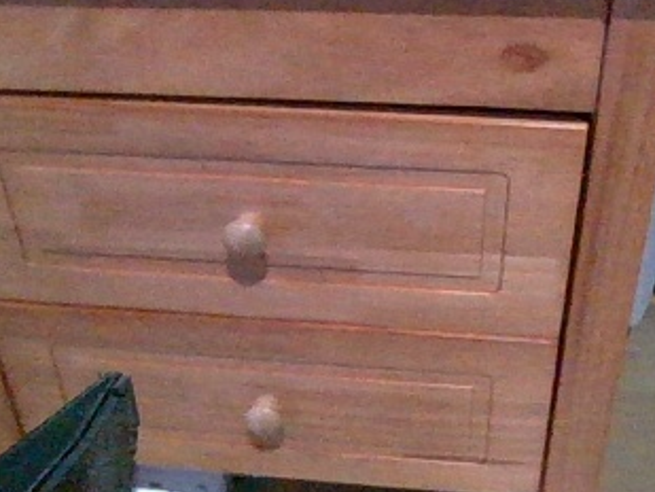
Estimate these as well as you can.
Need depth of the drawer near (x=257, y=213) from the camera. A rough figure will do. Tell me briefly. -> The drawer near (x=257, y=213) sits about 500 millimeters away.
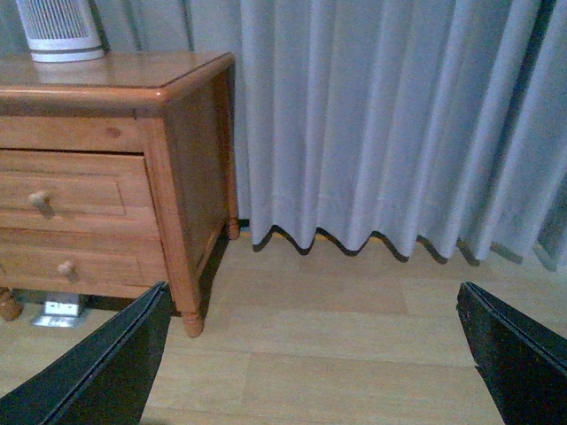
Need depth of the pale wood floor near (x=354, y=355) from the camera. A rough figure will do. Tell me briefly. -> The pale wood floor near (x=354, y=355) sits about 707 millimeters away.
